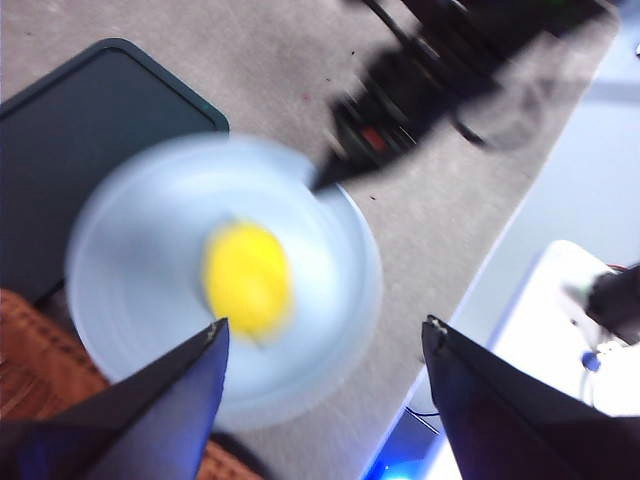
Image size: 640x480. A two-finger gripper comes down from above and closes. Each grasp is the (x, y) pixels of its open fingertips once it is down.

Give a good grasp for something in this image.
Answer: [[188, 267], [294, 272]]

